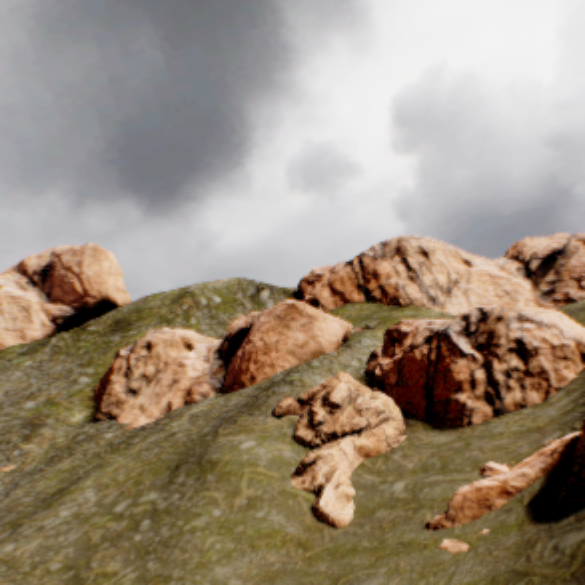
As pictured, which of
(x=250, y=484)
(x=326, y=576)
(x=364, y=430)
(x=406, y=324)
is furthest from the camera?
(x=406, y=324)

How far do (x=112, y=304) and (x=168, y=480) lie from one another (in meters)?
58.1

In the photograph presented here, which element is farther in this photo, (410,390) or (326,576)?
(410,390)

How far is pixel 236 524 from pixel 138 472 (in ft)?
33.0

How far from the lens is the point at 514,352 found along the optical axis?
3055 centimetres

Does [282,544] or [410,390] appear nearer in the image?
[282,544]

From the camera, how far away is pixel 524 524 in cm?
1670

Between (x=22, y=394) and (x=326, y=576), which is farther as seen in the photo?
(x=22, y=394)

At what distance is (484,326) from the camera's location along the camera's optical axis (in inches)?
1288

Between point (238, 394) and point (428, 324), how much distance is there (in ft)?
41.8

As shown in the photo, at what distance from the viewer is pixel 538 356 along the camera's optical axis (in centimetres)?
3012

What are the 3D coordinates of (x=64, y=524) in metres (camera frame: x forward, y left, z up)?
(29.39, 10.43, -10.80)

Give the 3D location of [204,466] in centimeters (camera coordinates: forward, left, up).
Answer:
(2915, 401, -811)

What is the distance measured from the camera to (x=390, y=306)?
61.1 metres

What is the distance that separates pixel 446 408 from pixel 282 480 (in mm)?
9478

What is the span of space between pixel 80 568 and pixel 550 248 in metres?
56.0

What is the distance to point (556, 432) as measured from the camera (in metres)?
23.5

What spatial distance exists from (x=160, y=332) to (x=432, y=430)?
30.0 m

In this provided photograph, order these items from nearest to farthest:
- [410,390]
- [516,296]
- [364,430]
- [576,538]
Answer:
[576,538], [364,430], [410,390], [516,296]

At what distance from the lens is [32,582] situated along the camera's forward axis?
24.7 m

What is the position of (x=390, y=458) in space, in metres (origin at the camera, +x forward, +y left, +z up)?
(27.86, -4.44, -7.56)

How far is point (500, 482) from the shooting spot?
1953cm

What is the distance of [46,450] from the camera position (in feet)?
154
